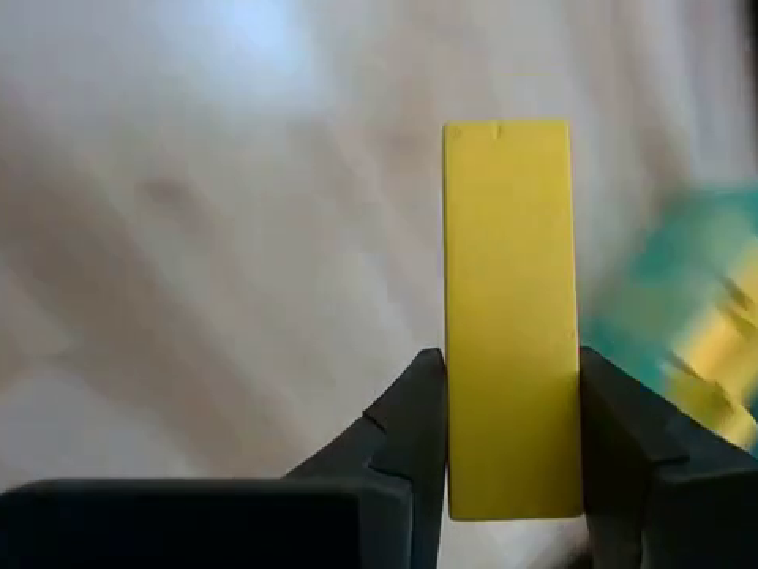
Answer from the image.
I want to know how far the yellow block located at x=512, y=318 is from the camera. Around 9.4 centimetres
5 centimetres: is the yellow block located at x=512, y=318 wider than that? Nope
